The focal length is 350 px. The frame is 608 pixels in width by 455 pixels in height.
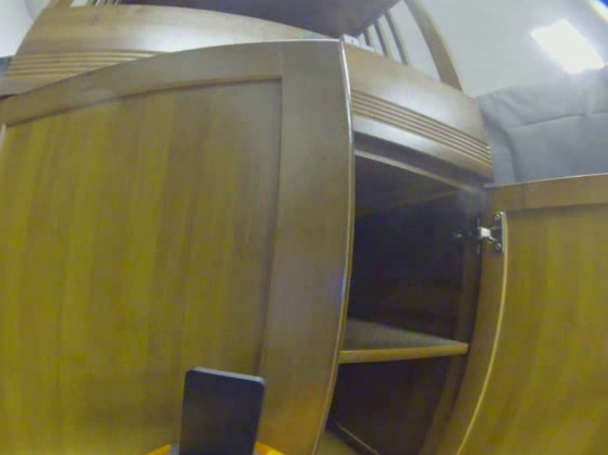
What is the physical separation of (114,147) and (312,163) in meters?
0.103

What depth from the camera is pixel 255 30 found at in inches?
13.26

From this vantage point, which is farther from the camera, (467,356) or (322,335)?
(467,356)

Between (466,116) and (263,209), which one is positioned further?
(466,116)

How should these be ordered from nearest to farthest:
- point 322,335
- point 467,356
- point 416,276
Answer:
point 322,335 → point 467,356 → point 416,276

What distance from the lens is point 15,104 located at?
0.176 m

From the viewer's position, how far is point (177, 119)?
0.159 meters

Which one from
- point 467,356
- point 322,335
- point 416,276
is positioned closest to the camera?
point 322,335

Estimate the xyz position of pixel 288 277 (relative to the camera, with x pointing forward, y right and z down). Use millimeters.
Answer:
(139, -6, 23)

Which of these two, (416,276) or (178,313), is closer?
(178,313)

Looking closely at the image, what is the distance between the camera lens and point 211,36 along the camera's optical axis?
310 mm

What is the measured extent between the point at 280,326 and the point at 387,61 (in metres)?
0.432

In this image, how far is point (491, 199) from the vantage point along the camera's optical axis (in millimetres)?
435

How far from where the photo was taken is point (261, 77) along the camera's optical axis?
0.512 ft

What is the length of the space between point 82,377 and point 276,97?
0.621 feet

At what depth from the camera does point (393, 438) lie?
487mm

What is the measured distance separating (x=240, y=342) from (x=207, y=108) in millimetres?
126

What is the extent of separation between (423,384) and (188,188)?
0.510 metres

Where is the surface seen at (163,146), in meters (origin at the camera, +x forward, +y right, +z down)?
(0.157, -0.066, -0.048)

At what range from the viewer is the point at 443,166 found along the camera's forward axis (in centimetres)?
41.1

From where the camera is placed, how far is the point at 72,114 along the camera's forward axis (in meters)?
0.167

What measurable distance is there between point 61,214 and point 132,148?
0.192ft

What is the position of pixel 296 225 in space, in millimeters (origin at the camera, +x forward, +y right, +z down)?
(142, -3, -1)
